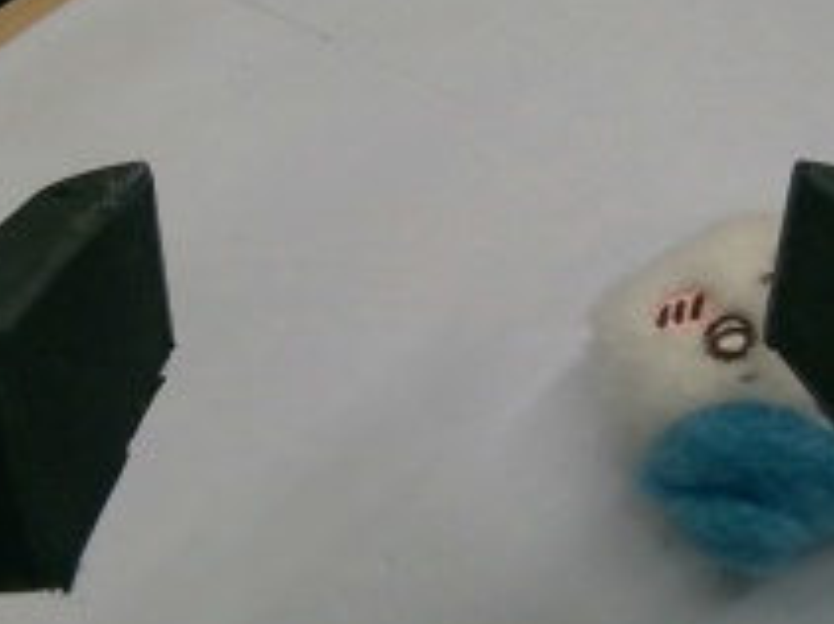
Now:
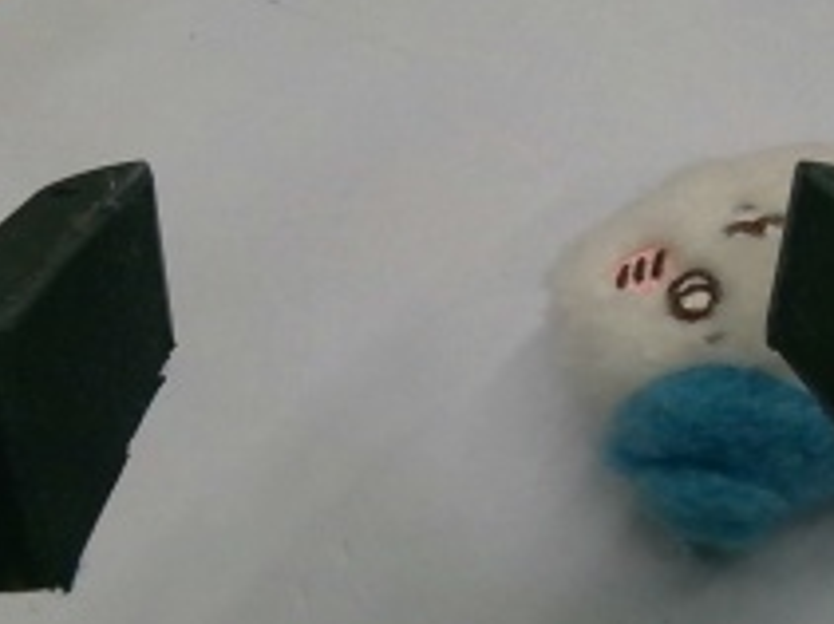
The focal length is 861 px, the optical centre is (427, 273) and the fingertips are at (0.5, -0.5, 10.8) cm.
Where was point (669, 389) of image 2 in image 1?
[705, 422]
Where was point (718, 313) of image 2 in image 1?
[753, 354]
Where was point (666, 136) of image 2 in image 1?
[701, 187]
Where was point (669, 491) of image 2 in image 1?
[700, 518]
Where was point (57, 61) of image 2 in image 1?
[111, 81]
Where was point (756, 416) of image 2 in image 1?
[786, 451]
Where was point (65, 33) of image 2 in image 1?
[119, 54]
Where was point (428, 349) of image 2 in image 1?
[468, 375]
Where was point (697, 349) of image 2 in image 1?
[732, 387]
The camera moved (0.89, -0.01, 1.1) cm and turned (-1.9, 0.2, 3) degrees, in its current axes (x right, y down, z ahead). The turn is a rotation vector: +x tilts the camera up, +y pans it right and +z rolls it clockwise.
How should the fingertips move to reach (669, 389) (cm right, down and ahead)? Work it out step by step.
Match in image 1: (705, 422)
Lens distortion: small
Without the rotation = (705, 422) rotated by (1.9, -0.2, -3) degrees = (707, 378)
Shift in x = 707 − 669 = 38 px
Pixels from centre = 707 − 427 = 280 px
Depth = (focal length × move right − pixels from centre × move ahead) / shift = (861 × 0.89 − 280 × 1.1) / 38 = (766.29 − 308) / 38 = 458.29 / 38 = 12.1 cm
Right of the camera = (x − centre x) × depth / focal length = (669 − 427) × 12.1 / 861 = 3.4 cm
Down from the camera = (y − centre y) × depth / focal length = (389 − 273) × 12.1 / 861 = 1.6 cm
From the fingertips = (right, down, depth) − fingertips = (3.4, 1.6, 12.1) − (0.5, -0.5, 10.8) = (2.9, 2.1, 1.3) cm
Between the fingers? no
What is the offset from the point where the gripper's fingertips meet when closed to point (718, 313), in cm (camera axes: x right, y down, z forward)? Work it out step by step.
Match in image 1: (753, 354)
Lens distortion: small
Without the rotation = (753, 354) rotated by (1.9, -0.2, -3) degrees = (752, 308)
Shift in x = 752 − 718 = 34 px
Pixels from centre = 752 − 427 = 325 px
Depth = (focal length × move right − pixels from centre × move ahead) / shift = (861 × 0.89 − 325 × 1.1) / 34 = (766.29 − 357.5) / 34 = 408.79 / 34 = 12.0 cm
Right of the camera = (x − centre x) × depth / focal length = (718 − 427) × 12.0 / 861 = 4.1 cm
Down from the camera = (y − centre y) × depth / focal length = (313 − 273) × 12.0 / 861 = 0.6 cm
From the fingertips = (right, down, depth) − fingertips = (4.1, 0.6, 12.0) − (0.5, -0.5, 10.8) = (3.6, 1.1, 1.2) cm
Between the fingers? maybe
